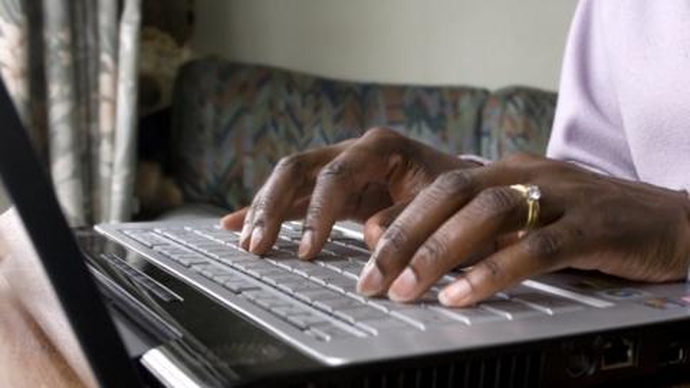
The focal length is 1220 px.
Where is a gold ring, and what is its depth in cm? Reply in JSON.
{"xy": [531, 200], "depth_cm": 59.6}
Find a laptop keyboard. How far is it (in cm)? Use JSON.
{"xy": [325, 285], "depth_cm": 58.8}
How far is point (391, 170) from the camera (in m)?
0.760
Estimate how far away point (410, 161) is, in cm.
76.3
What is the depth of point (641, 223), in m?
0.624
